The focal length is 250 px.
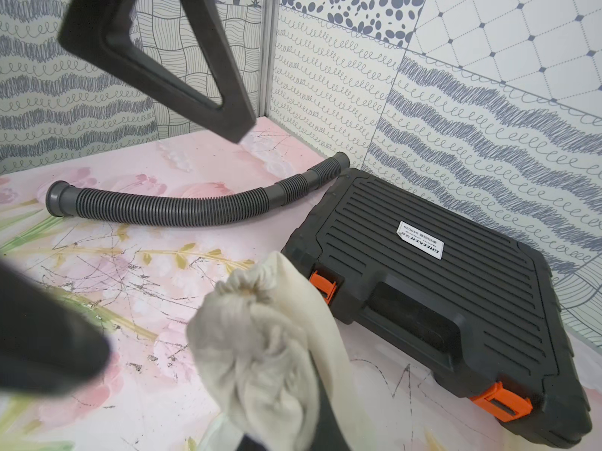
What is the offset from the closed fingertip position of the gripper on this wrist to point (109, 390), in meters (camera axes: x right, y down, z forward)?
(-0.201, 0.116, 0.167)

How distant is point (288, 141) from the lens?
705 mm

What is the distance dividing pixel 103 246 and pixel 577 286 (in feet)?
2.502

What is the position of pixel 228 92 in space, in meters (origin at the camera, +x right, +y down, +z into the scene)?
(-0.028, -0.048, 0.096)

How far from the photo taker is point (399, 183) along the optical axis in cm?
59.3

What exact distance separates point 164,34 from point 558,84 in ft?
2.328

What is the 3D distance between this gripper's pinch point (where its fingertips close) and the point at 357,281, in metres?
0.242

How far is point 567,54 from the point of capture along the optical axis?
1.156ft

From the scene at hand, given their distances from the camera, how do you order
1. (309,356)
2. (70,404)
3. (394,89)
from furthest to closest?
(394,89), (70,404), (309,356)

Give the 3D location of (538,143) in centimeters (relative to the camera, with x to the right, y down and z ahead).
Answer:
(36.5, -11.9, 40.5)

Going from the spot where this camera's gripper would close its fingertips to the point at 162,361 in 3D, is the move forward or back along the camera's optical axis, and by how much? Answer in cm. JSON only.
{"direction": "forward", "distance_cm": 19.5}

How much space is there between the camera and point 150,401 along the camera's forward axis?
0.265 metres

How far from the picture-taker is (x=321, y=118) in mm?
682

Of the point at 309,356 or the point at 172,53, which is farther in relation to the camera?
the point at 172,53

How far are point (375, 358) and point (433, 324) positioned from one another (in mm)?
86

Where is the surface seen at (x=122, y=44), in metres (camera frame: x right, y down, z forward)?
(-0.073, -0.069, 0.098)

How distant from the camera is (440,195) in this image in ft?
1.765

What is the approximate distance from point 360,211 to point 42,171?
59.6 cm

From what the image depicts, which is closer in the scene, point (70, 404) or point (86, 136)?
point (70, 404)

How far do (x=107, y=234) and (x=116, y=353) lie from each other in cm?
18.9

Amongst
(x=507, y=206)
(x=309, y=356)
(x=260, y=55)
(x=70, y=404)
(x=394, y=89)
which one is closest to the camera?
(x=309, y=356)

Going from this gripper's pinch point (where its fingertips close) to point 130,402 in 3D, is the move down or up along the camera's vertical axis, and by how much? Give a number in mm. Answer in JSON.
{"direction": "down", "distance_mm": 125}

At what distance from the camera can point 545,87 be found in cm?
37.8

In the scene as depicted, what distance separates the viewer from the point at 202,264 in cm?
38.8

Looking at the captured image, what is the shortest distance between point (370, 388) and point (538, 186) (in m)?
0.398

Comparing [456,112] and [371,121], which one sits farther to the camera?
[371,121]

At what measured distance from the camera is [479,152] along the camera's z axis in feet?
1.519
